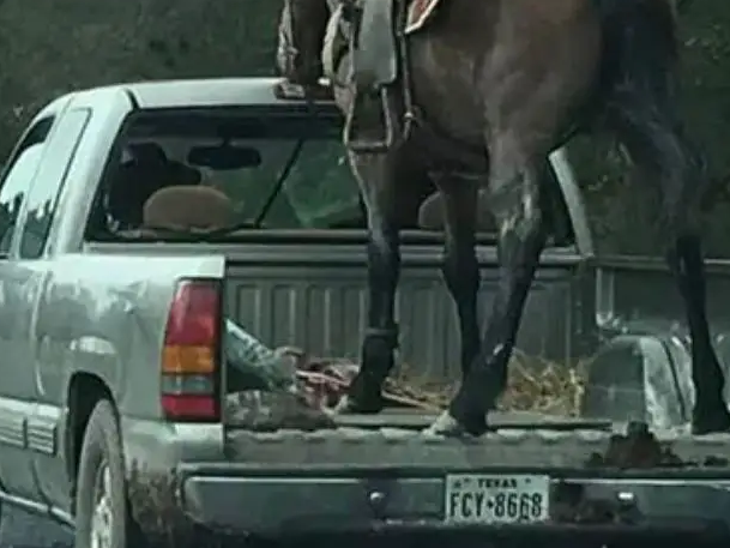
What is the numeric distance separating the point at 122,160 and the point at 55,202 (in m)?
0.32

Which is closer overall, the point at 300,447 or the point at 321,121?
the point at 300,447

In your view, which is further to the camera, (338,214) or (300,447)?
(338,214)

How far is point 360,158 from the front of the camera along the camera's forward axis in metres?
9.73

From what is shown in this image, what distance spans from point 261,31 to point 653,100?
28.2 meters

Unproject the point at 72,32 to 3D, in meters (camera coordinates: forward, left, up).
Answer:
(41.99, 3.91, 3.22)

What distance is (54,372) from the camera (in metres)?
9.81

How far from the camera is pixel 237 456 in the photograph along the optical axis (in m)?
8.59

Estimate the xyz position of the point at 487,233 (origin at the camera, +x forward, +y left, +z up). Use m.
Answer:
(10.57, -0.41, 0.14)

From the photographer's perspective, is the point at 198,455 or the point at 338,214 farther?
the point at 338,214

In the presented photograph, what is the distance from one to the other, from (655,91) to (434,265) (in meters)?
1.35

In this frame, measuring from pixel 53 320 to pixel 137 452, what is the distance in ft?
3.98

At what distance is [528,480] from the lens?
8.65 m

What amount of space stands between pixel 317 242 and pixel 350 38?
1.16 m

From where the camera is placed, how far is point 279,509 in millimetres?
8492

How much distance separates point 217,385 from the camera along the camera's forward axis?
857 cm

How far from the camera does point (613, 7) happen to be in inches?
355

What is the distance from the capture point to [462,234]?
9670 mm

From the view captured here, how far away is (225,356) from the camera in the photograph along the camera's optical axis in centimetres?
873

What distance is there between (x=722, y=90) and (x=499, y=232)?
24.4 meters

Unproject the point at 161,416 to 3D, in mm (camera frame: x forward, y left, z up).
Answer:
(8610, 557, -390)
